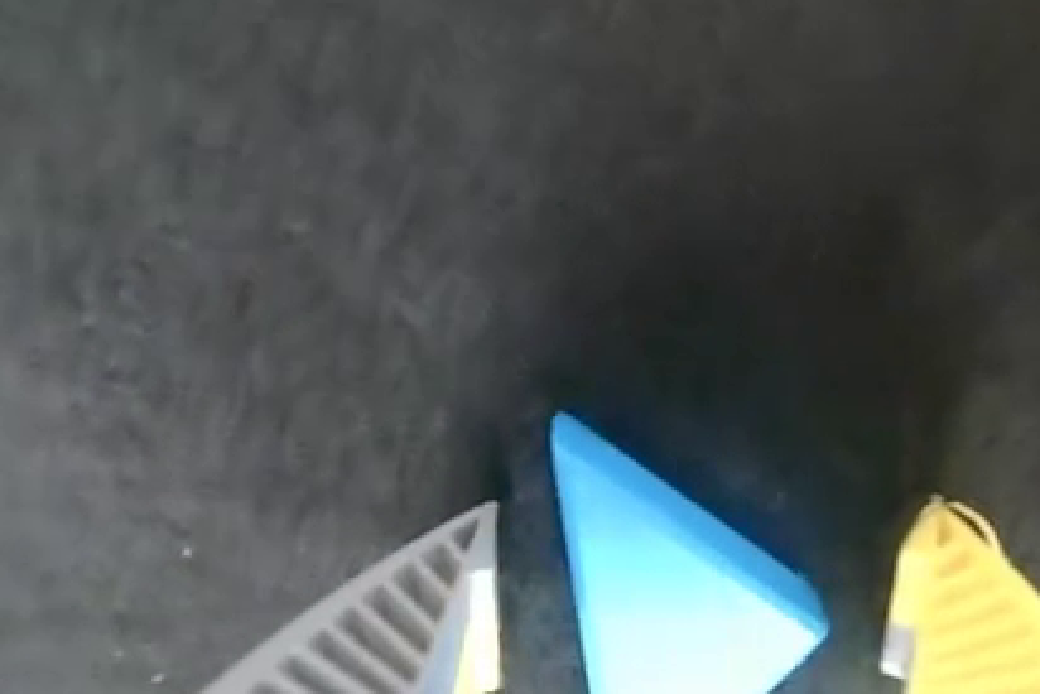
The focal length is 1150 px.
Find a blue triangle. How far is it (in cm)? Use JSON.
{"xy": [700, 622], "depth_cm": 10.4}
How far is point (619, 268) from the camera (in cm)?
9.8
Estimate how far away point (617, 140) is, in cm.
9.4
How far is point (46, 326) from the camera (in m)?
0.102
